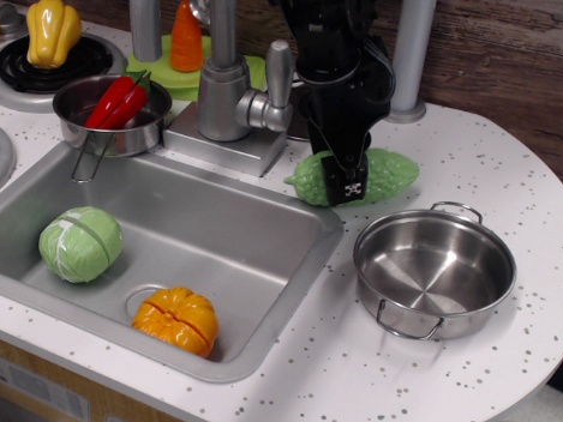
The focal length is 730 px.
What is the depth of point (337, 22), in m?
0.417
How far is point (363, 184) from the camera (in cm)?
50.2
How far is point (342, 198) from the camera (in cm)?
52.5
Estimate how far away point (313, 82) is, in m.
0.447
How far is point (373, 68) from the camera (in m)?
0.447
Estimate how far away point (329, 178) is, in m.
0.489
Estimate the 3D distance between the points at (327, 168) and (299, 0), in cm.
10.7
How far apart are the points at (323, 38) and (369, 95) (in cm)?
5.7
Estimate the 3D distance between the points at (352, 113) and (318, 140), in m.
0.075
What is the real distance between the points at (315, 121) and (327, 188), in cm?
4.6
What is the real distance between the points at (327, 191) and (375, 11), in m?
0.121
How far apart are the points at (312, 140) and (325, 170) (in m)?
0.073
